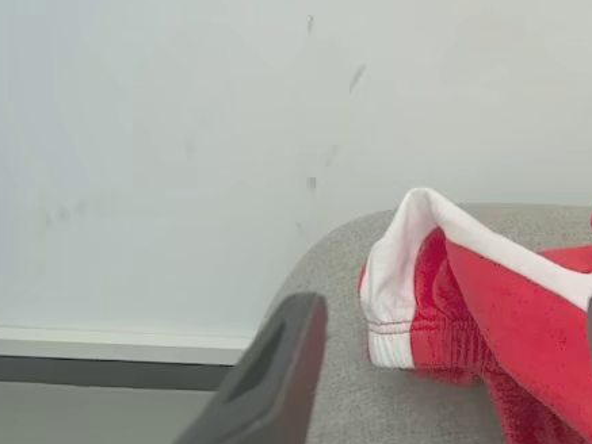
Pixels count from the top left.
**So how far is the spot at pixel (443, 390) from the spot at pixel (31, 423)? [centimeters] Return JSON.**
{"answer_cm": 51.5}

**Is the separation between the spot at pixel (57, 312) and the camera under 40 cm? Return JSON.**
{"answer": false}

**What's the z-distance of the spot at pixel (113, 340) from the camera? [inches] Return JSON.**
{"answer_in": 25.4}

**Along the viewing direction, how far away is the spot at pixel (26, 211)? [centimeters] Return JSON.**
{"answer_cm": 59.4}

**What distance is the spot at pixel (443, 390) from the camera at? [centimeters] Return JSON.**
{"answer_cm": 24.0}

